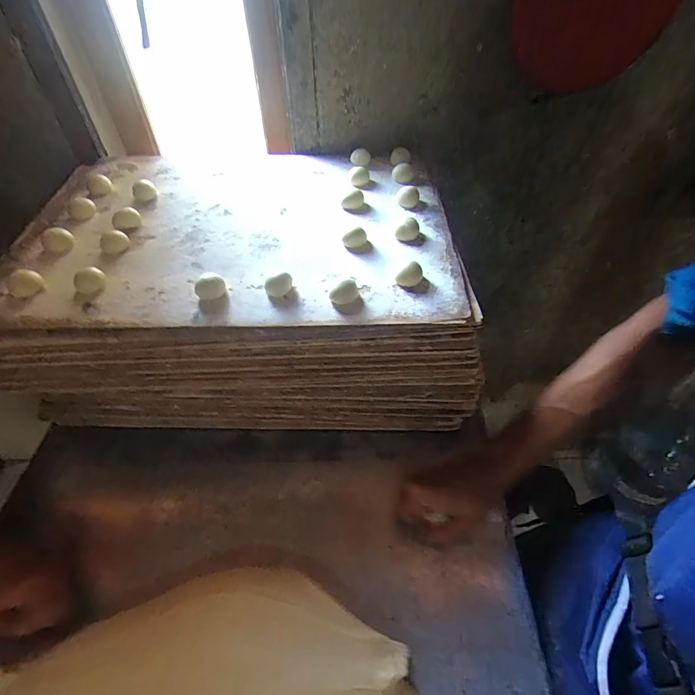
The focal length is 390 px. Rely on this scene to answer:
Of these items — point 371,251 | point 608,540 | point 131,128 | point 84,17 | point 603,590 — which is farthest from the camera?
point 131,128

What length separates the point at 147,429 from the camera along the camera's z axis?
1.860 ft

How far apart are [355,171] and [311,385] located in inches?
14.34

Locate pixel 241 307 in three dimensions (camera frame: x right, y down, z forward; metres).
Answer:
(-0.120, -0.045, 0.440)

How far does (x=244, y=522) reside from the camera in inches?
18.63

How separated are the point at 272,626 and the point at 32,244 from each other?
1.861ft

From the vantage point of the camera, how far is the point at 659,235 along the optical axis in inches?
35.08

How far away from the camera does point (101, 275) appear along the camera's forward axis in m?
0.48

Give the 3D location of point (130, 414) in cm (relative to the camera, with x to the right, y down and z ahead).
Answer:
(-31.5, 9.7, 56.4)

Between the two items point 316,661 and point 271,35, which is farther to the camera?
point 271,35

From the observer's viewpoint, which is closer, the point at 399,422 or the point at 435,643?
the point at 435,643

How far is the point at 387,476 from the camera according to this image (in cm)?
49.4

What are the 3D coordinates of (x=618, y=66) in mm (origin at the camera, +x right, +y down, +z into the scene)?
(420, -436, 603)

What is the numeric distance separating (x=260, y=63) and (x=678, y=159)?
0.82 metres

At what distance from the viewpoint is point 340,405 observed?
1.711 ft

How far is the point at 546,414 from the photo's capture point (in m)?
0.44

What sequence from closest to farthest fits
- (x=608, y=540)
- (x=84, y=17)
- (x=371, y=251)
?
(x=608, y=540)
(x=371, y=251)
(x=84, y=17)

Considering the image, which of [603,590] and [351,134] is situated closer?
[603,590]

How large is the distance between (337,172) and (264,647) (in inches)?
26.08

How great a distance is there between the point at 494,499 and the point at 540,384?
0.86 metres

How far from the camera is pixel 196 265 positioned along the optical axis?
0.50m

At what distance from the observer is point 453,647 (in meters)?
0.39

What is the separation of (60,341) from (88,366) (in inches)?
2.02
